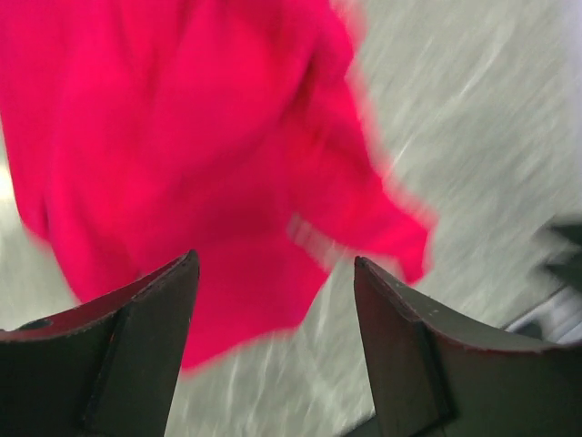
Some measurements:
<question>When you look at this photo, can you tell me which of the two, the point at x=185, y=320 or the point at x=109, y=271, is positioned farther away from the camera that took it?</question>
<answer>The point at x=109, y=271.</answer>
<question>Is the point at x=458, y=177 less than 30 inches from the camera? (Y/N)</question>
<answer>Y.</answer>
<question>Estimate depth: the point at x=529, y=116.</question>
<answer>Approximately 18 inches.</answer>
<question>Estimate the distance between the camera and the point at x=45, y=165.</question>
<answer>Approximately 9 inches.</answer>
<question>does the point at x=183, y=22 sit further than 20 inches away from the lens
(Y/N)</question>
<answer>N.</answer>
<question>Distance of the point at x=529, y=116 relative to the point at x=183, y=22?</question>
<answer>Approximately 17 inches.</answer>
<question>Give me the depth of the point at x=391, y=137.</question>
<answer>Approximately 14 inches.</answer>
